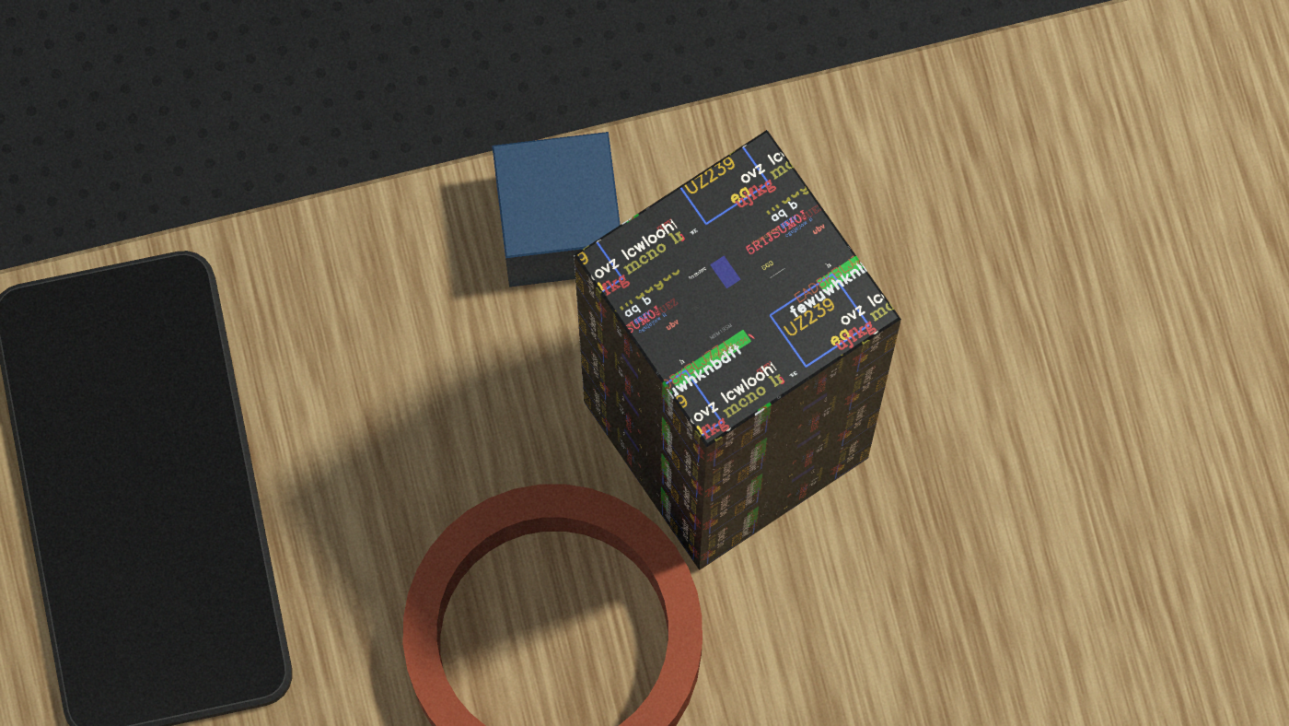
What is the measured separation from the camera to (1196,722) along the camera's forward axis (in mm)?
1392

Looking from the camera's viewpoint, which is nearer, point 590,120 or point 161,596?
point 161,596

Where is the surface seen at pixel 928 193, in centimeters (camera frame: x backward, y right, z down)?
(-143.4, 9.7, -5.8)

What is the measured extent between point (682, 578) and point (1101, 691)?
5.72 inches

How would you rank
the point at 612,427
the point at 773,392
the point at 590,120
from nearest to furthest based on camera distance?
the point at 773,392 → the point at 612,427 → the point at 590,120

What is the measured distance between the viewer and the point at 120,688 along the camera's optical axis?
1.387 m

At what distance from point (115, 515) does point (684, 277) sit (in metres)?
0.266

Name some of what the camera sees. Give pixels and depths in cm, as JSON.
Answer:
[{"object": "phone", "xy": [142, 495], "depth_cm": 140.2}, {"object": "box", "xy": [733, 348], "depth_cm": 122.2}]

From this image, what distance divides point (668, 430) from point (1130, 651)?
0.215m

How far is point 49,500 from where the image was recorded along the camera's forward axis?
140.1 cm

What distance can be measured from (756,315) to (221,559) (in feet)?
0.842

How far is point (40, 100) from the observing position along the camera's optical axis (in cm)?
217.3

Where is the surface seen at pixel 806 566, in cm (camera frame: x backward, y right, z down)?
(-140.4, 5.4, 6.8)

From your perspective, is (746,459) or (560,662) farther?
(560,662)

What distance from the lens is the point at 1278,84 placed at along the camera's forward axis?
1443 mm

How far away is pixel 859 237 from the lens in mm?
1431

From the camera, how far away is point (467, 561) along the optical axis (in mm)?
1390

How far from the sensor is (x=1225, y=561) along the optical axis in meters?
1.404
